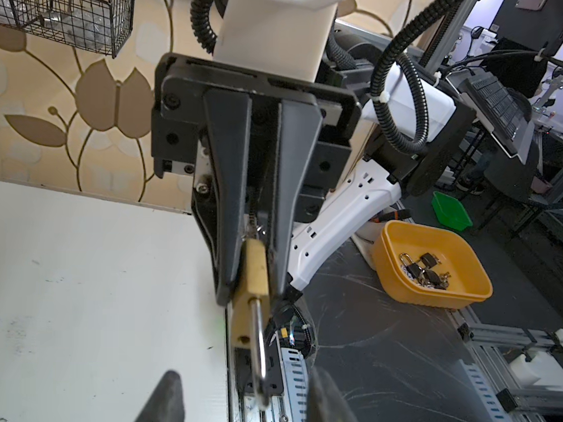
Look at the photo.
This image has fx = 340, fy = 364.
the yellow bin at pixel 411,239 width estimate = 25.6 centimetres.
estimated depth of the yellow bin at pixel 411,239 = 79.6 centimetres.
